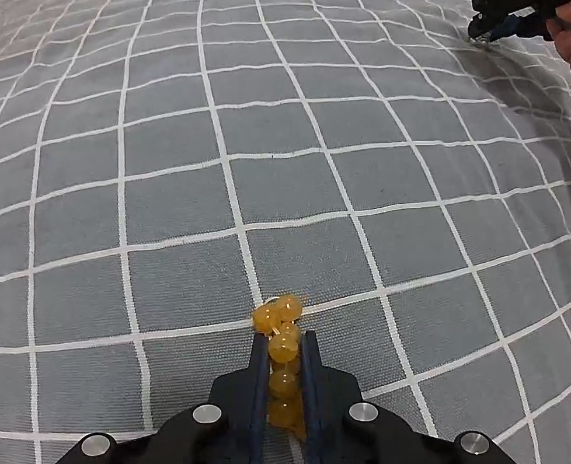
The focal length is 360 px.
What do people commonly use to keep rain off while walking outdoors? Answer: An umbrella
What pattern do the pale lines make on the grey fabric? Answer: The pale lines cross to form a grid of checks.
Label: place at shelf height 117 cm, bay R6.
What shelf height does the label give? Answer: 117 cm
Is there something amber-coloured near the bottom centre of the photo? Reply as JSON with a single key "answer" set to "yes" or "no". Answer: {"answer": "yes"}
Along the viewing direction, how far away is the checked bedspread at 111,141? Answer: Depth: 0.164m.
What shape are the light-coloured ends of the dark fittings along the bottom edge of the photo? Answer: They are round.
